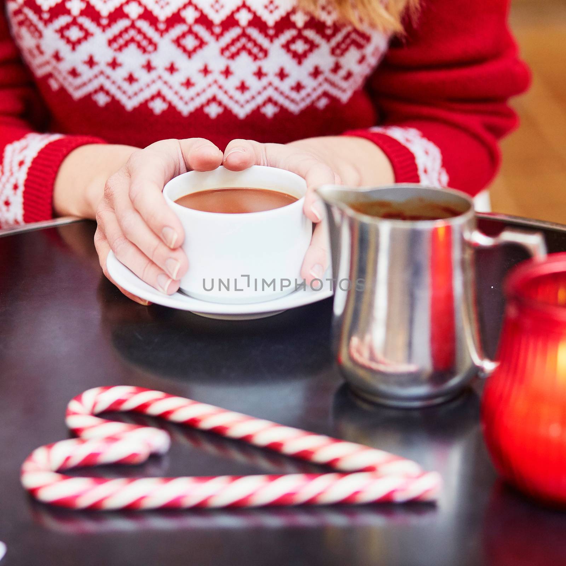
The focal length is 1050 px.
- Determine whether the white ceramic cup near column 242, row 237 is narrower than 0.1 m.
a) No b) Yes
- b
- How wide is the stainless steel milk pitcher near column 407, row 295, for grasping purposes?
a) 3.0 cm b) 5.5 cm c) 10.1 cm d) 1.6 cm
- c
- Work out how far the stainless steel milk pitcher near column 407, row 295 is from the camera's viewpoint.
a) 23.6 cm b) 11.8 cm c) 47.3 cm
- c
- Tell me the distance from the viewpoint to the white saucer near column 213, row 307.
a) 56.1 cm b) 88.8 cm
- a
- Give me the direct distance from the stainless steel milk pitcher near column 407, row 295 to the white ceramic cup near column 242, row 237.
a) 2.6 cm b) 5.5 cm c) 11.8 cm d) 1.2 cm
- c
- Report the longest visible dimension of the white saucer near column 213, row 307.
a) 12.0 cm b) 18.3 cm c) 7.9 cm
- a
